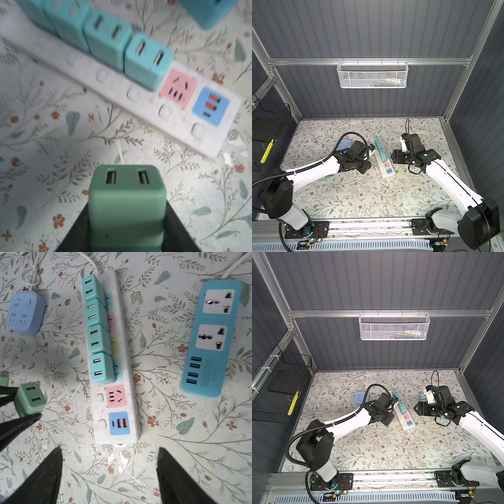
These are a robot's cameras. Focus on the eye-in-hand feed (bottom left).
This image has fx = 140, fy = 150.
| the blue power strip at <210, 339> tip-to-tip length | 15.8 cm. |
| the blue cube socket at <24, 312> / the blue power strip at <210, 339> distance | 39.8 cm. |
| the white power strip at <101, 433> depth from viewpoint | 24.5 cm. |
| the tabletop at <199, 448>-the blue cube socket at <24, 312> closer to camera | The tabletop. |
